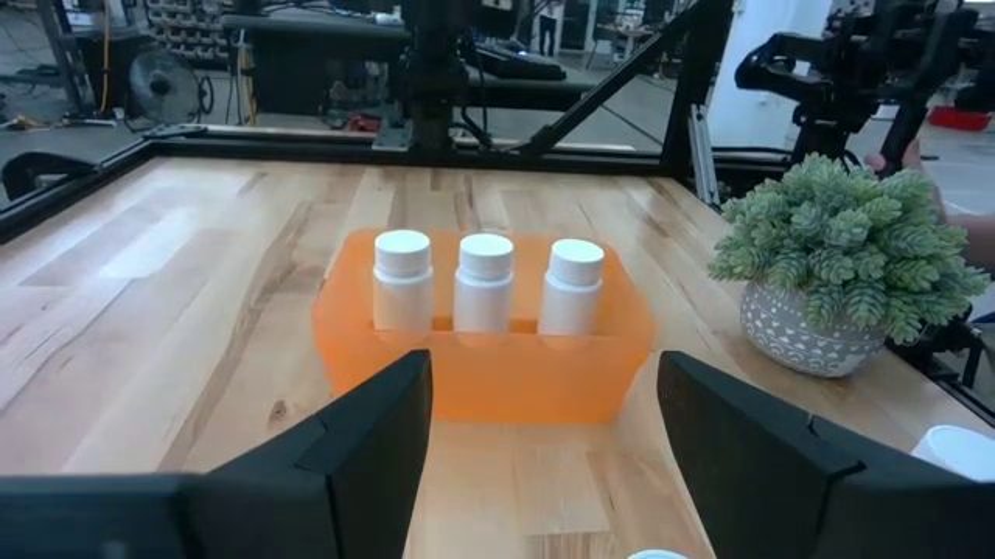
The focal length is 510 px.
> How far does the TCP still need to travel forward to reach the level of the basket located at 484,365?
139 millimetres.
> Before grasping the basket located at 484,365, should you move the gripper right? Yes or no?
No.
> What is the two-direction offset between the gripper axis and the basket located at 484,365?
20 millimetres to the left / 75 millimetres down.
